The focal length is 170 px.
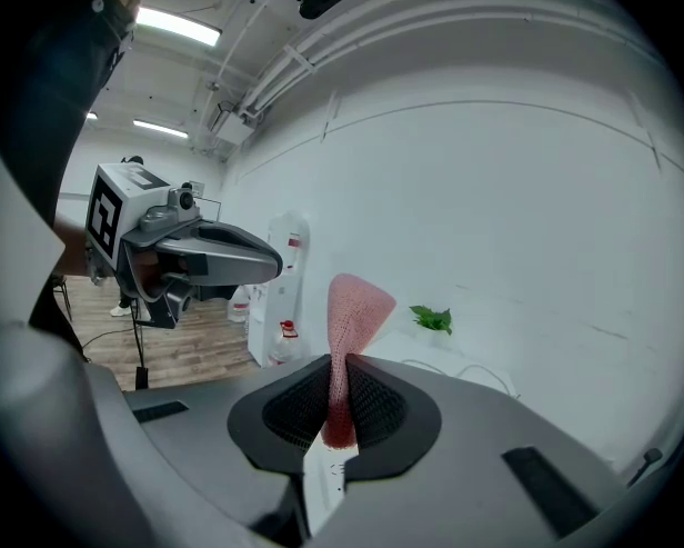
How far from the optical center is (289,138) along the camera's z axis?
5.793 ft

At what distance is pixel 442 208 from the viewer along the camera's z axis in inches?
30.64

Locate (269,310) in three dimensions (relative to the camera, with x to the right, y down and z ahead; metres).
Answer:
(-0.584, 0.295, 1.280)

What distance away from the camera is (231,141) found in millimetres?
2476

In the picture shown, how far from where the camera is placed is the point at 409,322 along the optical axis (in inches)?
34.22

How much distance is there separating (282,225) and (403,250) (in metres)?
0.93

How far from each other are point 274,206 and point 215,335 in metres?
1.61

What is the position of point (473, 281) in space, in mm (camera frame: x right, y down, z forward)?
(631, 39, 684)

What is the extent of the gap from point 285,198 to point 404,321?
1.63 metres

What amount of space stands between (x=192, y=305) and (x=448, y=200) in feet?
10.17

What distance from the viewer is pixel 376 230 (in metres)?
1.01

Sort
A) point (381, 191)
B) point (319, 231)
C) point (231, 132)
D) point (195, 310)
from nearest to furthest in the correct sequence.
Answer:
point (381, 191)
point (319, 231)
point (195, 310)
point (231, 132)

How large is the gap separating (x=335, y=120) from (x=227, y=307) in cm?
276.0

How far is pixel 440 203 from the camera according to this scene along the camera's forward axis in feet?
2.57

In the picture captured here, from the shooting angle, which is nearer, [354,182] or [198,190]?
[354,182]

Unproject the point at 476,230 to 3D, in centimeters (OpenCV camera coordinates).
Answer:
(65.8, -21.1, 67.5)

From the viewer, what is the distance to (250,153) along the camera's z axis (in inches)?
103.63

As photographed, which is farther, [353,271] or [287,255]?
[287,255]

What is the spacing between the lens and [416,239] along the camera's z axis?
2.829 feet

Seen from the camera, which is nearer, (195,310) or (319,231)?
(319,231)

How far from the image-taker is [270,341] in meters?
1.32

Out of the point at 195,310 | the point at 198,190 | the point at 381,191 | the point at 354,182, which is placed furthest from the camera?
the point at 198,190

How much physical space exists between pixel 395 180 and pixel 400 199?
13.8 cm
